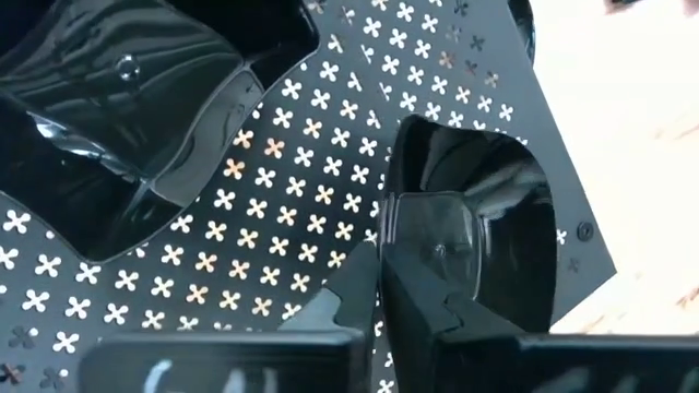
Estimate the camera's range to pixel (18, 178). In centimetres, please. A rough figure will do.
10 centimetres
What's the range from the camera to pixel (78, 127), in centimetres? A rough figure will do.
11 centimetres
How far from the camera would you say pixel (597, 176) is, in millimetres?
368 millimetres
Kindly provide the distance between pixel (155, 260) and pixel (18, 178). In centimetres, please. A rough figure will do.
4 centimetres
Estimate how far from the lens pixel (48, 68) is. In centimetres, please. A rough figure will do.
10 centimetres
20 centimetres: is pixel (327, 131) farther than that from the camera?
no
